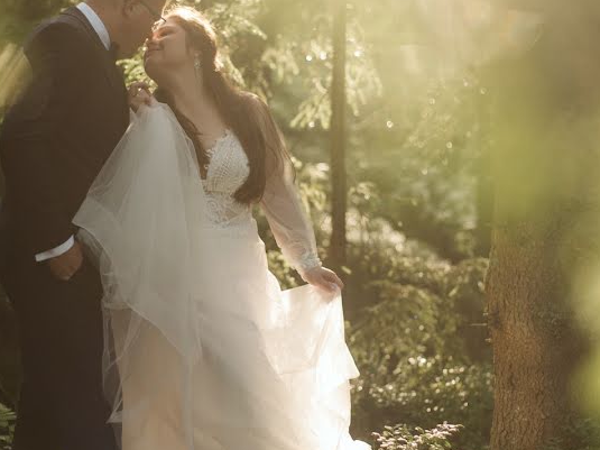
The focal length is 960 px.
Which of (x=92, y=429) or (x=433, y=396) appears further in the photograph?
(x=433, y=396)

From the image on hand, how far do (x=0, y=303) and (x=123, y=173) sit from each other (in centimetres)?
563

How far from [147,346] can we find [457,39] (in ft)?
8.17

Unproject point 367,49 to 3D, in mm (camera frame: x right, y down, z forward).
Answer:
(651, -1694, 9323)

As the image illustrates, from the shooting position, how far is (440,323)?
31.0 ft

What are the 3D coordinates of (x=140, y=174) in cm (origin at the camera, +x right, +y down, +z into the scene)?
(-68, -22, 412)

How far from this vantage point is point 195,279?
437cm

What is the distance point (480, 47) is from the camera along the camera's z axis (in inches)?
181

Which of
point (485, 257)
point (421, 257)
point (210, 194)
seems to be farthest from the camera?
point (421, 257)

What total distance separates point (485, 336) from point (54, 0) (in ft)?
17.1

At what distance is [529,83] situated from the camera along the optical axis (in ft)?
14.4

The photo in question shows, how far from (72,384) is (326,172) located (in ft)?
21.7

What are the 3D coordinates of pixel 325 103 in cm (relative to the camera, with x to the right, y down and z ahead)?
(26, -123, 980)

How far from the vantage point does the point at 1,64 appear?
9.06m

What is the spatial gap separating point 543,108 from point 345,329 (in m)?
4.85

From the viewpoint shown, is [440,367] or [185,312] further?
[440,367]

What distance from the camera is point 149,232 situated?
412 centimetres

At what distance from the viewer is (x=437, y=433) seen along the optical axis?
483cm

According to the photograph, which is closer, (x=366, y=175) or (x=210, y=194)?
(x=210, y=194)

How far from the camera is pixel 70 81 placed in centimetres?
384

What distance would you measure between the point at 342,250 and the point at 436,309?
3.89ft

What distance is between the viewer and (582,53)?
443 centimetres

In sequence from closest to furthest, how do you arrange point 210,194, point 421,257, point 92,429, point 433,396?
point 92,429
point 210,194
point 433,396
point 421,257
